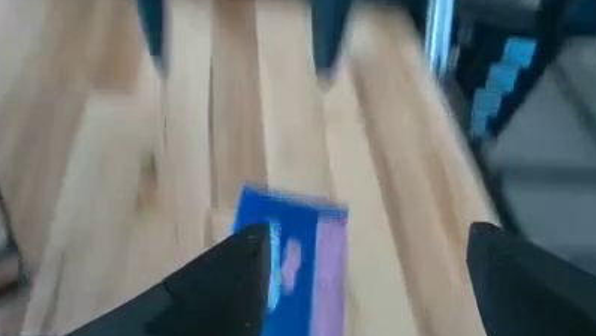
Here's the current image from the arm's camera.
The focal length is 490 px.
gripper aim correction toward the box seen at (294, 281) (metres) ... left 0.023, then down 0.037
